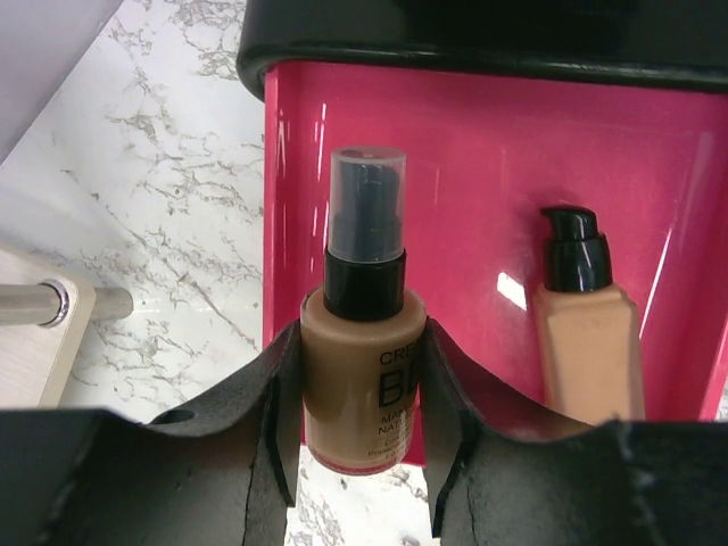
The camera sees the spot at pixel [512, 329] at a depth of 0.19 metres.
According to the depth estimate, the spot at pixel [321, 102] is 0.18 metres from the camera.
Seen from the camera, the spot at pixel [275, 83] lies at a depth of 0.16 metres.
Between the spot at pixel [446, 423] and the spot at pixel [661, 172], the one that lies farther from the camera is the spot at pixel [661, 172].
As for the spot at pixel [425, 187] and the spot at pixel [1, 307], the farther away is the spot at pixel [1, 307].
